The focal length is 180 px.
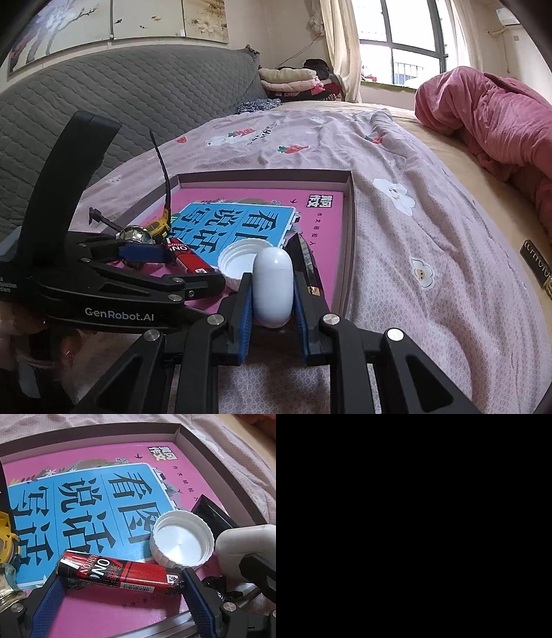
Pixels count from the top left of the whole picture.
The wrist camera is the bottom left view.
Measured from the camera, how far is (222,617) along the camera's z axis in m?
0.072

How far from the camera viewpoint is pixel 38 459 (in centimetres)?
18.7

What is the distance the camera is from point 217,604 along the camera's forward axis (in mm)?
78

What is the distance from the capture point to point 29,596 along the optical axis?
0.250 ft

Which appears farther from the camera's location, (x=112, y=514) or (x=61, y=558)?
(x=112, y=514)

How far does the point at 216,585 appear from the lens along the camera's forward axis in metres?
0.122

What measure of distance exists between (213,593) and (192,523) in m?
0.070

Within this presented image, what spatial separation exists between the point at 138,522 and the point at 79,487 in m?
0.069

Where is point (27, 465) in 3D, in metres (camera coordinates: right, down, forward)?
(-0.131, -0.073, 0.179)

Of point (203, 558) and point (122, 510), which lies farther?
point (122, 510)

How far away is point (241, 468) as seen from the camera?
0.863 ft

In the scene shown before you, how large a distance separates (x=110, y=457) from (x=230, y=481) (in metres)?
0.141

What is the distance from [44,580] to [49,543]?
0.102 feet

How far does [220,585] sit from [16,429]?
0.361 metres

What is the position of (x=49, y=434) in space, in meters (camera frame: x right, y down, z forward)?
(-0.106, -0.112, 0.180)

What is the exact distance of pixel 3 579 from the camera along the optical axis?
8.9cm

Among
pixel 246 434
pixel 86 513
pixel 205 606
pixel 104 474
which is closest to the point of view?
pixel 205 606

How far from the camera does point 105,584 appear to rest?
101 millimetres

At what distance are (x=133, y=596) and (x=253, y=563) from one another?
0.085 meters

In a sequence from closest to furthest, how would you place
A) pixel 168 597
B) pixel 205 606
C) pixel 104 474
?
pixel 205 606 < pixel 168 597 < pixel 104 474

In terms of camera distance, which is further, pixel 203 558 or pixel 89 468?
pixel 89 468

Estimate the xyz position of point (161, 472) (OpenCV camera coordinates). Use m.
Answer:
(0.027, -0.061, 0.201)

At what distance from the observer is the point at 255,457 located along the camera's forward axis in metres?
0.310
